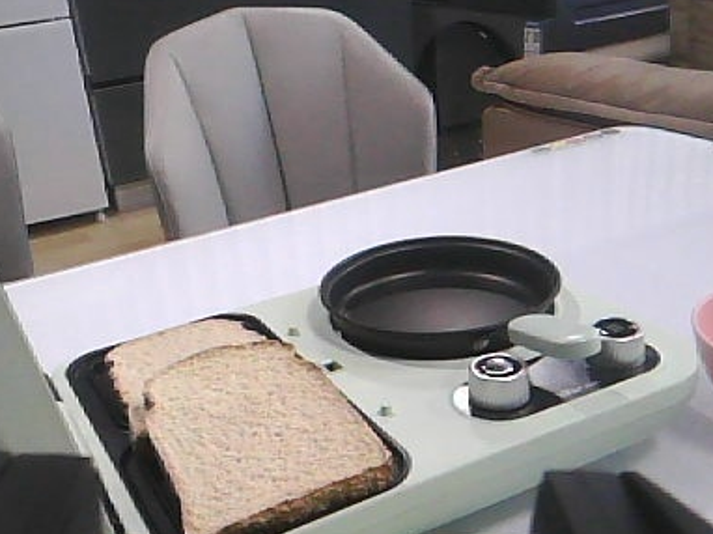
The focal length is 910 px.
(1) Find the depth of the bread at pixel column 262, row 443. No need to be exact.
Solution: 18 in
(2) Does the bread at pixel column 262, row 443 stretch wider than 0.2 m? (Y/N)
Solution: N
